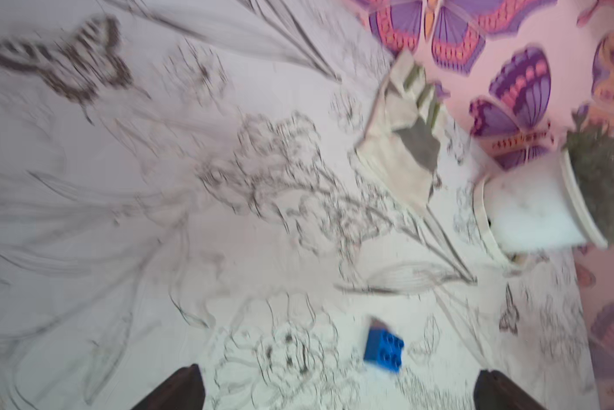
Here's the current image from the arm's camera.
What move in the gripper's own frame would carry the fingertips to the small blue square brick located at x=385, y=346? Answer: right 0.043 m, down 0.144 m, forward 0.142 m
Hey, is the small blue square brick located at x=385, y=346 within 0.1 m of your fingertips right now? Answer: nope
